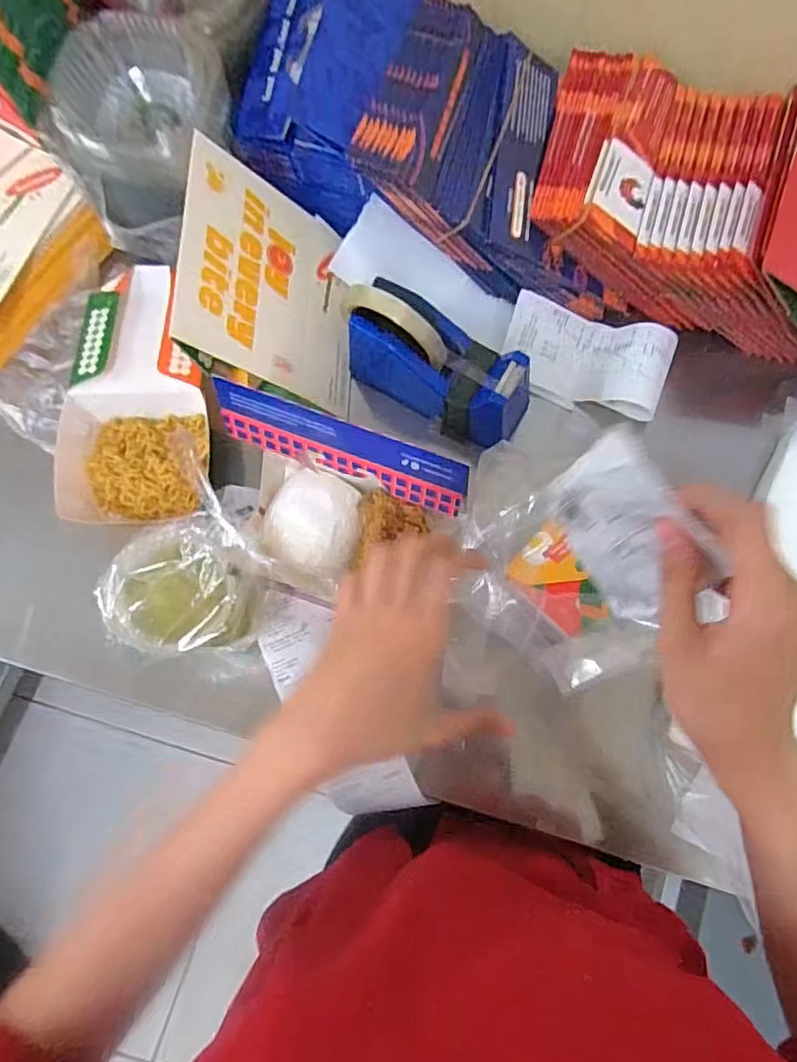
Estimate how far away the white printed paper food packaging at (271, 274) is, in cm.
49.2
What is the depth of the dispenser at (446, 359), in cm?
49.6
